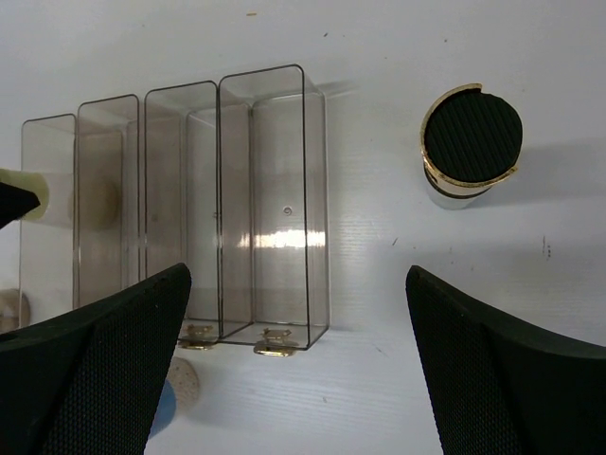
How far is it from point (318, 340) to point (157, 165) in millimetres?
254

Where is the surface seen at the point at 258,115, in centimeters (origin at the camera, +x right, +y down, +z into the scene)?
(-5.2, -10.9, 37.0)

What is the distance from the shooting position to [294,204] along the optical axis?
357mm

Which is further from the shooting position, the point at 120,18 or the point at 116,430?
the point at 120,18

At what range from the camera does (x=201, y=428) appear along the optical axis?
0.386 m

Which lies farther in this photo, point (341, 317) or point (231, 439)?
point (231, 439)

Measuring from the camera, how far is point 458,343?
9.5cm

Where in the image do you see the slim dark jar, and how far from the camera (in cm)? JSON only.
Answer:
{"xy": [471, 142], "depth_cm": 15.2}

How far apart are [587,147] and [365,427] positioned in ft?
0.974

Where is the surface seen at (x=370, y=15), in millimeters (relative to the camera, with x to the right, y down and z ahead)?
(54, -191, 337)

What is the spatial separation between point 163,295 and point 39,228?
450mm

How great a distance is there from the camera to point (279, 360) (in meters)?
0.359

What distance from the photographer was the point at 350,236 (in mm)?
340

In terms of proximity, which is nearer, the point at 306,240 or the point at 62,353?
the point at 62,353

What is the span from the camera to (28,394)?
0.213 feet

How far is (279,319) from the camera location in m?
0.360

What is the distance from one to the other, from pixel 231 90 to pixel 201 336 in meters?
0.228

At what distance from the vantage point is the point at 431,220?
1.043 ft
